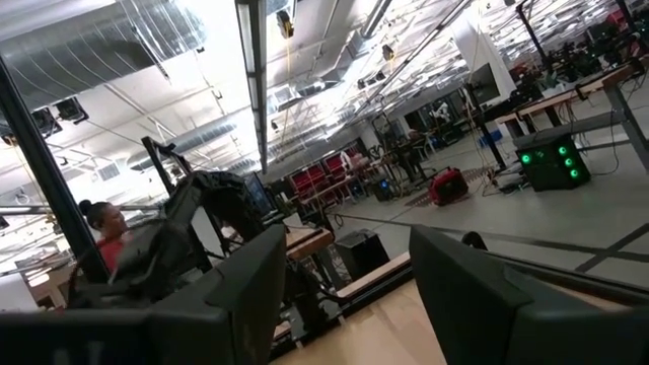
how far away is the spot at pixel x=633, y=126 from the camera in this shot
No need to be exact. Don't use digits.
two hundred forty-one centimetres

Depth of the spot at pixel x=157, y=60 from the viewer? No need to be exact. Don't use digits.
two hundred seventy-nine centimetres

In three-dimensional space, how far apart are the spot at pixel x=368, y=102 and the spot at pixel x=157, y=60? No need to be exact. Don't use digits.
three hundred fifty-seven centimetres

